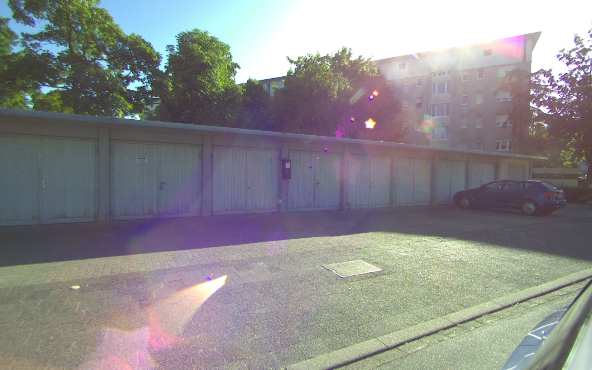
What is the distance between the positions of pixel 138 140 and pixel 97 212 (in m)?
2.26

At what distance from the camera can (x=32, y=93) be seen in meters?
14.0

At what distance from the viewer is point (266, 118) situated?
22.3 m

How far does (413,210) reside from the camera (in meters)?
12.5

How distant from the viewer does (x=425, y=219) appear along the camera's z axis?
1027 cm

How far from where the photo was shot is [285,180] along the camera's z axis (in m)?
11.3

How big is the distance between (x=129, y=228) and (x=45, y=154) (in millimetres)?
3022

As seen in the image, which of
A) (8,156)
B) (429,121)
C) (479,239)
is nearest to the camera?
(479,239)

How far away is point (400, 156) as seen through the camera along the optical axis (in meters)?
14.3

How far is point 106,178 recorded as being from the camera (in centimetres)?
857

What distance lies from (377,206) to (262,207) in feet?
17.9

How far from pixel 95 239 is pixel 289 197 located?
6436 millimetres

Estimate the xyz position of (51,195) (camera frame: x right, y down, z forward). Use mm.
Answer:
(-6397, 350, 8139)

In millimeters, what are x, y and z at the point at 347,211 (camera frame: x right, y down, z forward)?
(2152, 1109, 11776)

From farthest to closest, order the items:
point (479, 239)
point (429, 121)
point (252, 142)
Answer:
point (429, 121)
point (252, 142)
point (479, 239)

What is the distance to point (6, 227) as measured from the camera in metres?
7.44

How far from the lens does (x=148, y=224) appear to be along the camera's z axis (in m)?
8.19

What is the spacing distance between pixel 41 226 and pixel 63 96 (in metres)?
6.56

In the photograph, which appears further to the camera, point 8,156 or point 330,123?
point 330,123

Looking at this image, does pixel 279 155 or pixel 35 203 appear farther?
pixel 279 155

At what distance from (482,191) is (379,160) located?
4.94 metres

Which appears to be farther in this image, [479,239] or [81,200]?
[81,200]

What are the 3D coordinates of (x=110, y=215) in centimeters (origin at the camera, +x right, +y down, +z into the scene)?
(-517, 94, 874)
